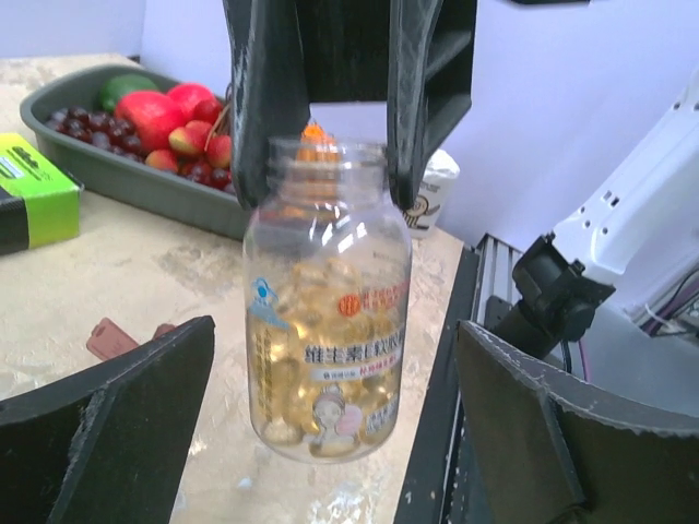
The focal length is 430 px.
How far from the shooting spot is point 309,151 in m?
0.11

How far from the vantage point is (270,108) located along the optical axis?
12.4 centimetres

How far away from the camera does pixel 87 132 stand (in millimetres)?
446

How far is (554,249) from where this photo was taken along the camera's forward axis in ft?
1.40

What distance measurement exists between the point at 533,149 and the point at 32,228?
25.57 inches

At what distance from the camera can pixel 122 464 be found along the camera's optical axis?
90mm

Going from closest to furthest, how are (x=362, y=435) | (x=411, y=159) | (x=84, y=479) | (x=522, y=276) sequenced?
(x=84, y=479) < (x=411, y=159) < (x=362, y=435) < (x=522, y=276)

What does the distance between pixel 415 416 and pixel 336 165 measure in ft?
1.10

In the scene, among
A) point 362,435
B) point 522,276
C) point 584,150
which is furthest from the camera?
point 584,150

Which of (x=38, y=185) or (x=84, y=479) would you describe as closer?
(x=84, y=479)

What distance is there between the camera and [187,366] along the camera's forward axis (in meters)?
0.12

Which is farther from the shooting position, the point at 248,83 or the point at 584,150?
the point at 584,150

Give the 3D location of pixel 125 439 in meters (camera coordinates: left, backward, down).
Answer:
(0.050, -0.090, 0.037)

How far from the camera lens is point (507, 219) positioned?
2.400 ft

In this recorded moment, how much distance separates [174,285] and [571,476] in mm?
387

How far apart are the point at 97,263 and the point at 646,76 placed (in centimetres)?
70.4

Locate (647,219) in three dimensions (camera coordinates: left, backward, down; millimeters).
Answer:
(-255, -370, -40)

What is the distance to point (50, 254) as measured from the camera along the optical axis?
1.210 ft

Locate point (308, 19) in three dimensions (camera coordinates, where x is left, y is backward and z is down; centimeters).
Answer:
(1.7, -15.4, -9.0)

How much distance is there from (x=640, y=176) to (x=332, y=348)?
36.9 centimetres

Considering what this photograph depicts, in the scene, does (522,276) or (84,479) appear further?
(522,276)

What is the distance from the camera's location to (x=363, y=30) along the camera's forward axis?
154 millimetres

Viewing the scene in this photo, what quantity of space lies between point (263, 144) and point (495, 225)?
0.68 m
